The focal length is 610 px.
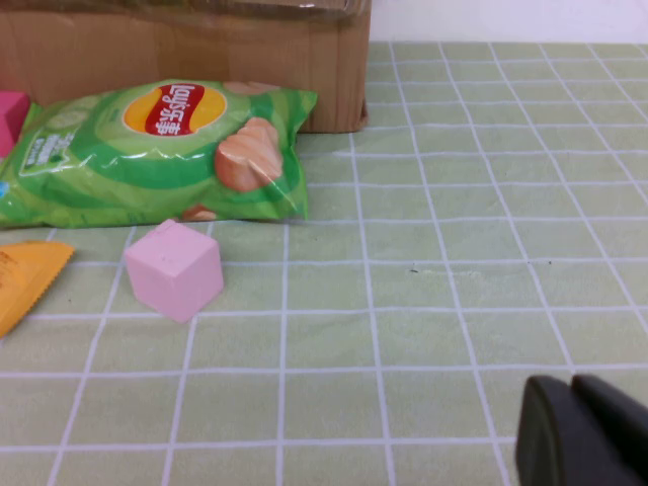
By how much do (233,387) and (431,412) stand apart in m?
0.10

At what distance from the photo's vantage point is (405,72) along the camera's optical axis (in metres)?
0.57

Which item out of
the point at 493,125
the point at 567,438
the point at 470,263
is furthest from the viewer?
the point at 493,125

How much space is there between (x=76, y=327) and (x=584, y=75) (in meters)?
0.49

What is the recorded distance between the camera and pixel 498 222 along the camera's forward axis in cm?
40.6

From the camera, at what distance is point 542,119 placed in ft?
1.67

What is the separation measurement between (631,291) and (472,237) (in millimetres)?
96

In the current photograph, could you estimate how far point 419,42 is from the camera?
2.042 ft

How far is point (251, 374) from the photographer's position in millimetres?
311

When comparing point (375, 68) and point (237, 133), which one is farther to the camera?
point (375, 68)

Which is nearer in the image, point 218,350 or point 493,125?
point 218,350

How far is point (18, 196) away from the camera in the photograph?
368 mm

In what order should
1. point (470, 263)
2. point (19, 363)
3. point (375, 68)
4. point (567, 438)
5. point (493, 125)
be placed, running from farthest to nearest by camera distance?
point (375, 68)
point (493, 125)
point (470, 263)
point (19, 363)
point (567, 438)

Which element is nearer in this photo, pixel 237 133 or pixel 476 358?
pixel 476 358

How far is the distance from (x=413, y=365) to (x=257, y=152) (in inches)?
6.07

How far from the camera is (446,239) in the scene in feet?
1.29

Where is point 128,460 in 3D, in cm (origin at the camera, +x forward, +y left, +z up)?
(27.6, 8.6, -9.1)

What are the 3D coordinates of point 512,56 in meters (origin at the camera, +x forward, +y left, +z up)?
(0.599, -0.185, 0.194)

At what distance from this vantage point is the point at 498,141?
48.2 centimetres

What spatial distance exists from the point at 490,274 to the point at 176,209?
0.20 m

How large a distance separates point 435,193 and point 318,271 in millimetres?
115

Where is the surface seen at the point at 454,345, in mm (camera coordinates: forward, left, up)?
(327, -70, -48)

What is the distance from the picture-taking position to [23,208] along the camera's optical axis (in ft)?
1.22
